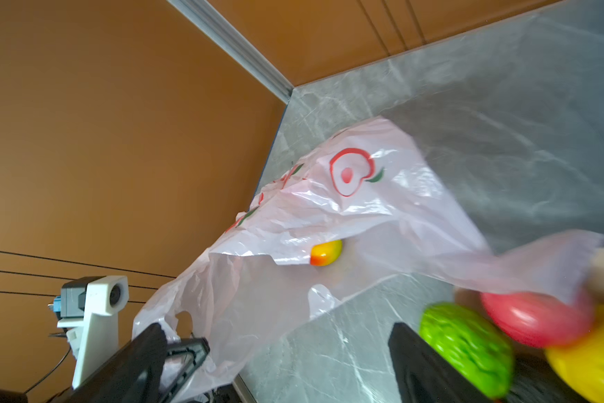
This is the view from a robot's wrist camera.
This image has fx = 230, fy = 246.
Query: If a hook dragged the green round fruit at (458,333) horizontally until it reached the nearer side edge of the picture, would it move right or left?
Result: right
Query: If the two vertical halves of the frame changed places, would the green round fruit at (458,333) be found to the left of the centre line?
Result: yes
